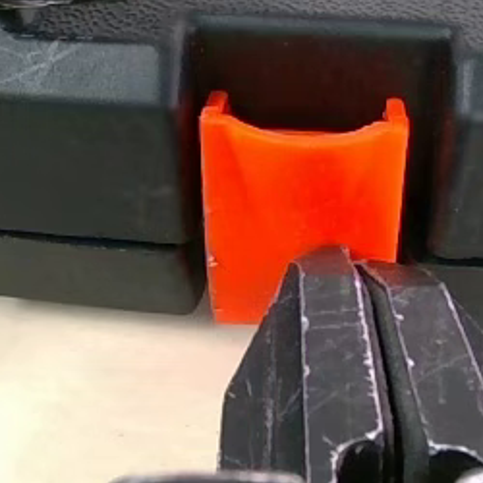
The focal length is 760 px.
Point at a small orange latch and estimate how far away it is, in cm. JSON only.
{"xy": [300, 199], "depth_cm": 9.7}
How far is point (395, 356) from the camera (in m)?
0.07
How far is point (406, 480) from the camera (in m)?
0.06
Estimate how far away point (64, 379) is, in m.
0.14
